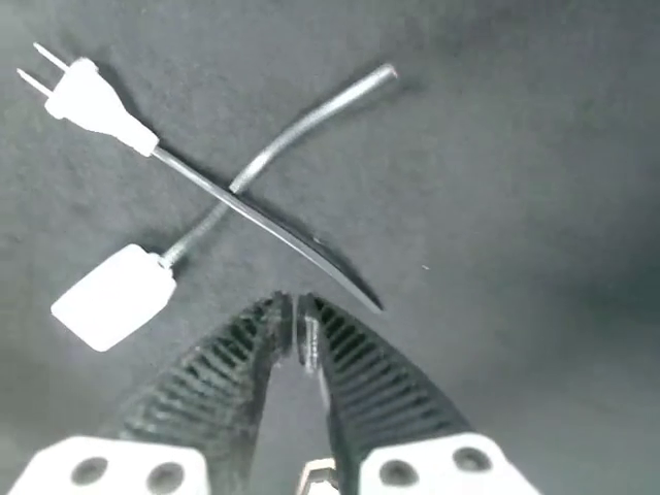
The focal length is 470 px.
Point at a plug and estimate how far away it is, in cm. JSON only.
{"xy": [88, 92], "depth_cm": 18.1}
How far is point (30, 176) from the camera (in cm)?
20.6
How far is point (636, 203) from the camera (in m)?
0.197
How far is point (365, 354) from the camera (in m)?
0.103
